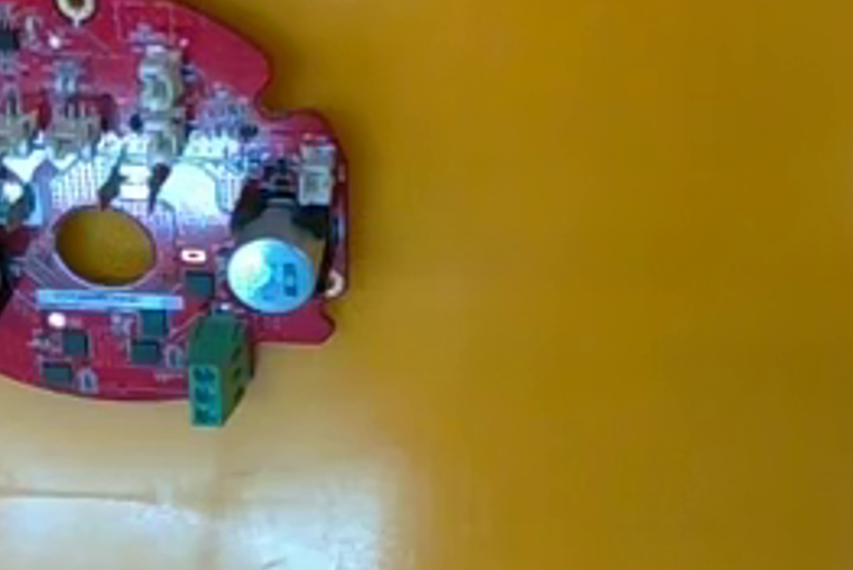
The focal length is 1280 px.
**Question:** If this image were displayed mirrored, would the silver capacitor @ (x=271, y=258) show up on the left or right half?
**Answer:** Right.

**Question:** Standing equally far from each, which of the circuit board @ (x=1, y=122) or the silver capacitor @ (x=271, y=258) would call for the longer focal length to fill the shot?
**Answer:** The silver capacitor.

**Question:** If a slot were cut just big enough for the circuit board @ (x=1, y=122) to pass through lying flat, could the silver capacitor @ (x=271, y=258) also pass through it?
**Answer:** Yes.

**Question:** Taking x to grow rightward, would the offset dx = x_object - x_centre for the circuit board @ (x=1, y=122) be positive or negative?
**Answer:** Negative.

